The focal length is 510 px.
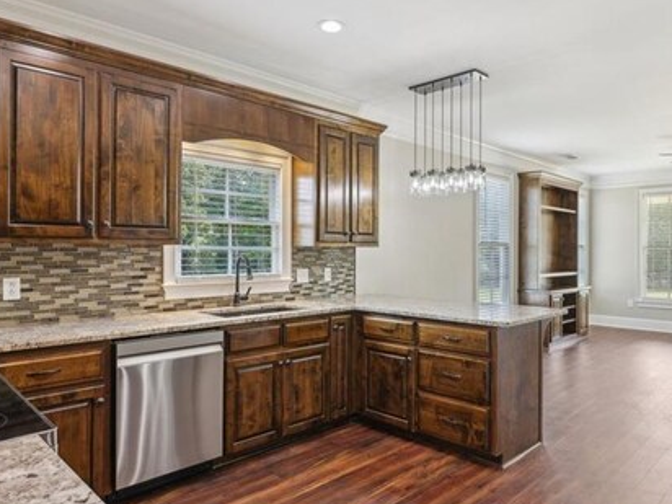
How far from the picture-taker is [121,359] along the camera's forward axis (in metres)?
2.76

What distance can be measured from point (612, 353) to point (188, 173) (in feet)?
18.6

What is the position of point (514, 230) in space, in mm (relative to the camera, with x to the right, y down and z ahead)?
(2427, -289, 6783)

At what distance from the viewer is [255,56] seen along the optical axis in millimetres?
3609

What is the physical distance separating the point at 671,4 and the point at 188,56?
2.94 meters

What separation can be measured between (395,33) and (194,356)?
2.28 meters

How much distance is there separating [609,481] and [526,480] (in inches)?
19.0

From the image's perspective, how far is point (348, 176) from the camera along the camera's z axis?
13.9 feet

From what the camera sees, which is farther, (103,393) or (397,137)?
(397,137)

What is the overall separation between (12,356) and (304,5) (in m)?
2.28

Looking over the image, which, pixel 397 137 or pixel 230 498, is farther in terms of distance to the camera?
pixel 397 137

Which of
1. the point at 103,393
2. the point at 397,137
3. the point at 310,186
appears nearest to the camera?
the point at 103,393

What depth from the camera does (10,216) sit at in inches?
105

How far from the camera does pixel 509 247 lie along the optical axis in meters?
6.72

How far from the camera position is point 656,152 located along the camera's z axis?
6587 millimetres

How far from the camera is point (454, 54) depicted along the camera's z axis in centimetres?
345

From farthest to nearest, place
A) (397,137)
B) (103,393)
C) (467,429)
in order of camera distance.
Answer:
(397,137) > (467,429) > (103,393)

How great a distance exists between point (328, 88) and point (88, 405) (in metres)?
2.94

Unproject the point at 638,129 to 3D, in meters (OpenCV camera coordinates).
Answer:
(3.35, -1.35, 5.43)

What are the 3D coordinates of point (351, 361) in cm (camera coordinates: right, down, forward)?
(13, 83, 391)

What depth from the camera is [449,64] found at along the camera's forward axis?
3623 millimetres

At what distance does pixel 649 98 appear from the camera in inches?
171

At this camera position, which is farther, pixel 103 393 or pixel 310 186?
pixel 310 186
